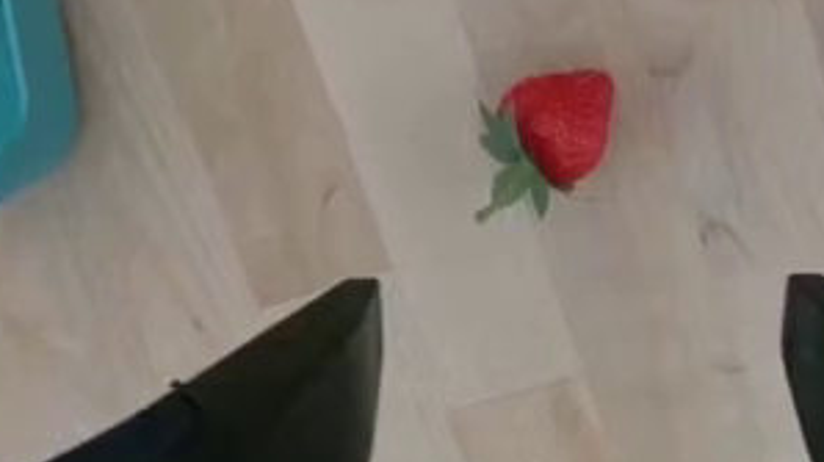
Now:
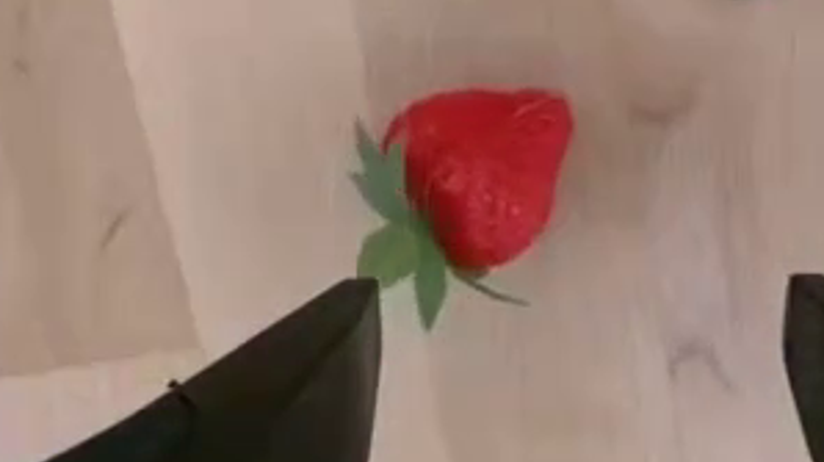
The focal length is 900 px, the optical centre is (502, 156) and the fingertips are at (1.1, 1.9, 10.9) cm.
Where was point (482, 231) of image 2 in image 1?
[566, 158]
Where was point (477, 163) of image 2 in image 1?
[558, 116]
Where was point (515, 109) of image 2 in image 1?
[577, 81]
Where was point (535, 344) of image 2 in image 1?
[610, 228]
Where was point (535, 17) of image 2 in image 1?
[580, 21]
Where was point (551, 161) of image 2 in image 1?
[604, 110]
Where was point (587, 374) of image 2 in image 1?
[647, 247]
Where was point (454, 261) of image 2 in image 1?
[552, 181]
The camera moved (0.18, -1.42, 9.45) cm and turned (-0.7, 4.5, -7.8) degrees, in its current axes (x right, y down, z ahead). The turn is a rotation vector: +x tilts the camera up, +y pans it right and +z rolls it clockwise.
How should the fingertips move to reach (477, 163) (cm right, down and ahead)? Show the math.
In image 1: (558, 116)
Lens distortion: small
Without the rotation = (558, 116) rotated by (0.7, -4.5, 7.8) degrees = (493, 108)
Disparity in y = 108 - 163 = -55 px
Pixels from centre = 108 - 156 = -48 px
Depth = (focal length * move down - pixels from centre * move ahead) / disparity = (900 * (-1.42) - (-48) * 9.45) / (-55) = (-1278 - (-453.6)) / (-55) = -824.4 / (-55) = 15.0 cm
Right of the camera = (x - centre x) * depth / focal length = (477 - 502) * 15.0 / 900 = -0.4 cm
Down from the camera = (y - centre y) * depth / focal length = (163 - 156) * 15.0 / 900 = 0.1 cm
From the fingertips = (right, down, depth) - fingertips = (-0.4, 0.1, 15.0) - (1.1, 1.9, 10.9) = (-1.5, -1.8, 4.1) cm
Between the fingers? no
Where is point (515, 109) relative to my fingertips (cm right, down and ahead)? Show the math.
In image 1: (577, 81)
Lens distortion: small
Without the rotation = (577, 81) rotated by (0.7, -4.5, 7.8) degrees = (517, 76)
Disparity in y = 76 - 109 = -33 px
Pixels from centre = 76 - 156 = -80 px
Depth = (focal length * move down - pixels from centre * move ahead) / disparity = (900 * (-1.42) - (-80) * 9.45) / (-33) = (-1278 - (-756)) / (-33) = -522 / (-33) = 15.8 cm
Right of the camera = (x - centre x) * depth / focal length = (515 - 502) * 15.8 / 900 = 0.2 cm
Down from the camera = (y - centre y) * depth / focal length = (109 - 156) * 15.8 / 900 = -0.8 cm
From the fingertips = (right, down, depth) - fingertips = (0.2, -0.8, 15.8) - (1.1, 1.9, 10.9) = (-0.9, -2.7, 4.9) cm
Between the fingers? no
